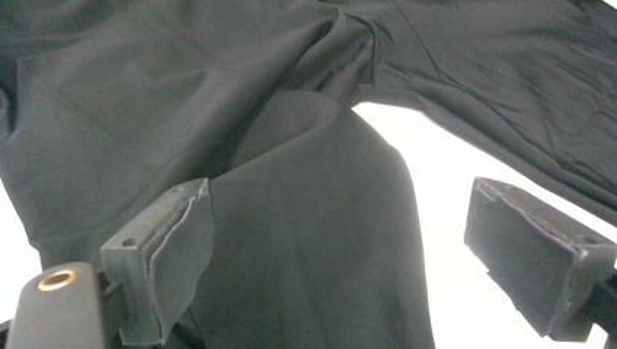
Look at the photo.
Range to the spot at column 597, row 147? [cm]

19.4

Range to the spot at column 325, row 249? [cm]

12.3

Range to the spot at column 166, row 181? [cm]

14.7

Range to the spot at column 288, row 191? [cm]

13.7

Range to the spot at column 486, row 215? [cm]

8.6

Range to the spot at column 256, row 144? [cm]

16.2

